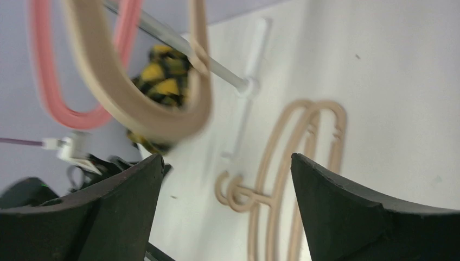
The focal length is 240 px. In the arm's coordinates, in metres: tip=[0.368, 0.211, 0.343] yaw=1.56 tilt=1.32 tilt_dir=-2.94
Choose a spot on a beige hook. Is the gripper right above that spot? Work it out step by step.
Beige hook: at (308, 122)
Going straight down, the gripper lands at: (350, 195)
Error right in the image: about -0.052 m
Error up in the image: about 0.143 m
Image right, in the arm's axes = (cos(yaw), sin(yaw)) = (cos(1.56), sin(1.56)) = (0.011, 1.000)
Image up, in the arm's axes = (-sin(yaw), cos(yaw)) = (-1.000, 0.011)
Move = error right * image right + error up * image up = -0.052 * (0.011, 1.000) + 0.143 * (-1.000, 0.011) = (-0.144, -0.050) m
Target = tip + move = (0.368, 0.211) + (-0.144, -0.050) = (0.224, 0.161) m
Distance to move = sqrt((-0.144)^2 + (-0.050)^2) = 0.152 m
Lined up (within 0.02 m)? 0.152 >= 0.02, so no
